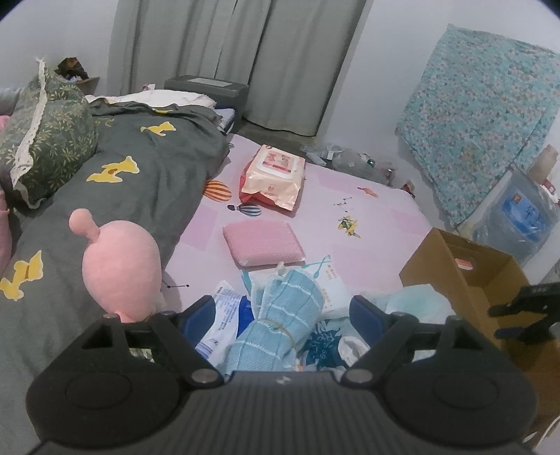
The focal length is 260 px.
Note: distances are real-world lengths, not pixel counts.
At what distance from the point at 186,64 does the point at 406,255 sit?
7.875 ft

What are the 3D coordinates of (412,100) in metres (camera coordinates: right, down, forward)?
(1.013, -1.081, 1.655)

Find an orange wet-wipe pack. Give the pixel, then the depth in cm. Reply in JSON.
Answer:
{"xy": [273, 175], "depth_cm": 47.1}

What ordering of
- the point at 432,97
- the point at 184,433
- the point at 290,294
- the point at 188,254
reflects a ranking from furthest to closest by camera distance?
the point at 432,97
the point at 188,254
the point at 290,294
the point at 184,433

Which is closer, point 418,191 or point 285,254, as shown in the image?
point 285,254

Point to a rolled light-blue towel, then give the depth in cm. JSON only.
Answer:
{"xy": [280, 322], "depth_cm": 22.7}

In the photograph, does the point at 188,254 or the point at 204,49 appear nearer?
the point at 188,254

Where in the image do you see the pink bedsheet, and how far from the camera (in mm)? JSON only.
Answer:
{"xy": [350, 196], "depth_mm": 614}

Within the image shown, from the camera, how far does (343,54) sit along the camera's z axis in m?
1.75

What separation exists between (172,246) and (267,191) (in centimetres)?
20.8

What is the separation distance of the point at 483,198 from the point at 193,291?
134.3cm

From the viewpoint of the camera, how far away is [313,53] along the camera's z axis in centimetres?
178.0

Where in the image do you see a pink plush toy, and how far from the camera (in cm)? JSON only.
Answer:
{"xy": [121, 266], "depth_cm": 17.9}

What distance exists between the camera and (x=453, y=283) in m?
0.30

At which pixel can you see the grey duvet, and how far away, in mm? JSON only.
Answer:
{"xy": [140, 182], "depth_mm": 314}

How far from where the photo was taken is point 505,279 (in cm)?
42.0

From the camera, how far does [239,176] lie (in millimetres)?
525

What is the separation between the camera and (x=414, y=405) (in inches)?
1.76

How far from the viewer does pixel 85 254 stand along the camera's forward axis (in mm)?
173

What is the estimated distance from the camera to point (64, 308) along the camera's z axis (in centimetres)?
17.2

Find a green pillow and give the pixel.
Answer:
[46,133]

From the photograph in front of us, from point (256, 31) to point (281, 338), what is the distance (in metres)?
2.33

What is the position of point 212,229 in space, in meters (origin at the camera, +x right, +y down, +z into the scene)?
(-0.109, -0.014, 0.392)
